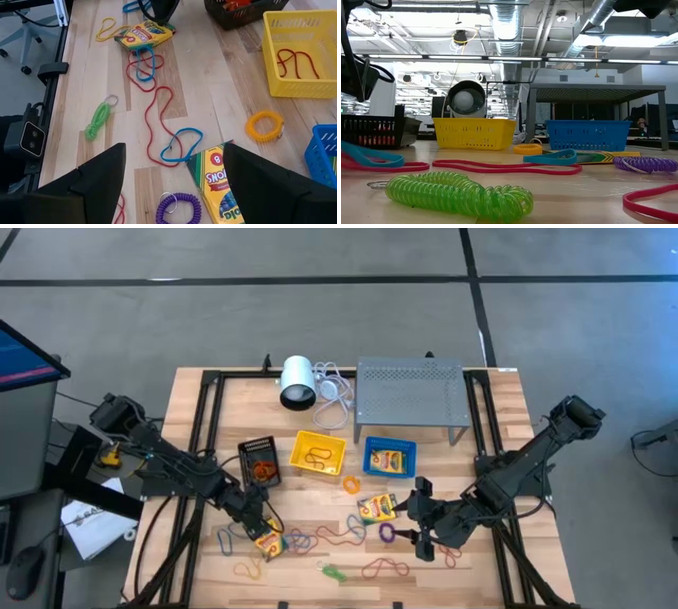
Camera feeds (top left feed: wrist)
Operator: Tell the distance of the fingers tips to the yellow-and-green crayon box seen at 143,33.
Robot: 37.3 cm.
